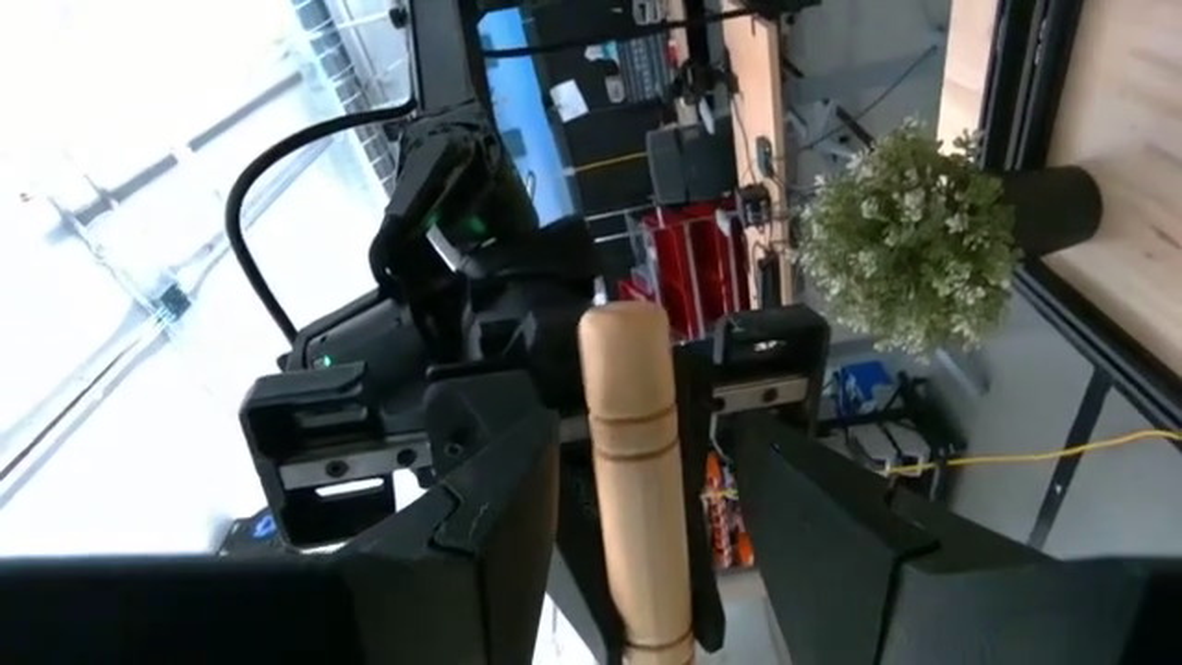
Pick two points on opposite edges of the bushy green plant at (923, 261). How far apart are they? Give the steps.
Actual span ≈ 17.2 cm
Edge pixels: (861, 154), (973, 347)
Apparent span = √((973 - 861)² + (347 - 154)²) = 223 px
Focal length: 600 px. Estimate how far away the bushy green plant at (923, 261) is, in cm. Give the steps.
Depth = focal length · actual span / apparent span = 600 · 17.2 / 223 = 46.3 cm
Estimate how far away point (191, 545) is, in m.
2.529
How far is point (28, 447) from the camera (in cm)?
202.0
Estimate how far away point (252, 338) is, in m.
3.011
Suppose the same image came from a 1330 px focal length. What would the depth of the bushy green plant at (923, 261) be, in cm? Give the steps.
Depth = focal length · actual span / apparent span = 1330 · 17.2 / 223 = 102.6 cm
